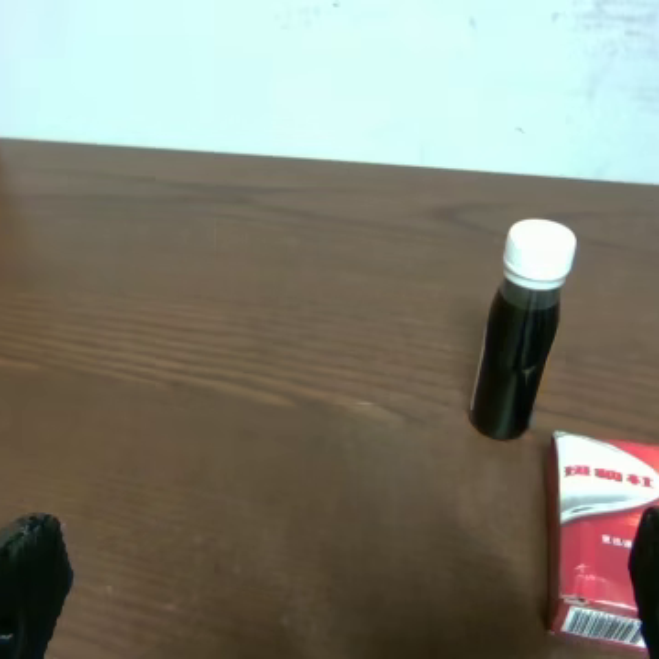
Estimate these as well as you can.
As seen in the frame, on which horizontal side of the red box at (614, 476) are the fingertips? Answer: left
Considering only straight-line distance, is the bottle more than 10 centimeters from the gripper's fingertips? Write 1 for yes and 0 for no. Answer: 1
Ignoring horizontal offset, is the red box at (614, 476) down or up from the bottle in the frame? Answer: down
